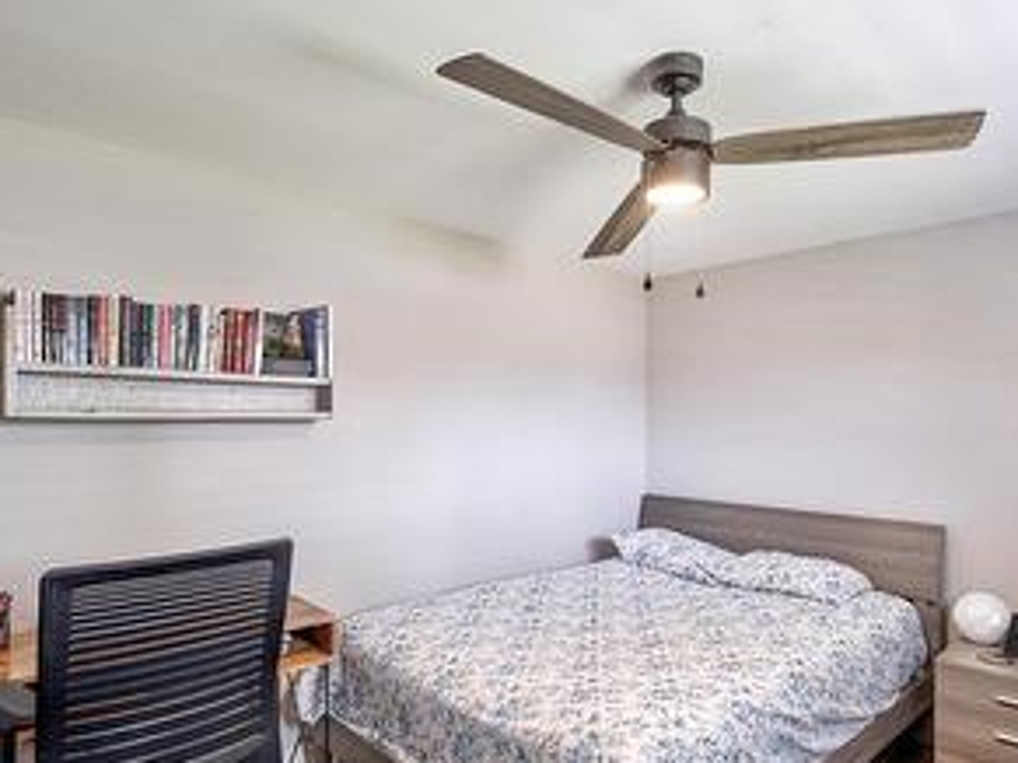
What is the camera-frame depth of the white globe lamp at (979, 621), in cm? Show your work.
Edges: (949, 618), (1010, 618)
Actual span across the line of sight: about 25.4 cm
Apparent span = 1010 - 949 = 61 px
Focal length: about 700 px
Distance = focal length * actual span / apparent span = 700 * 25.4 / 61 = 291.5 cm
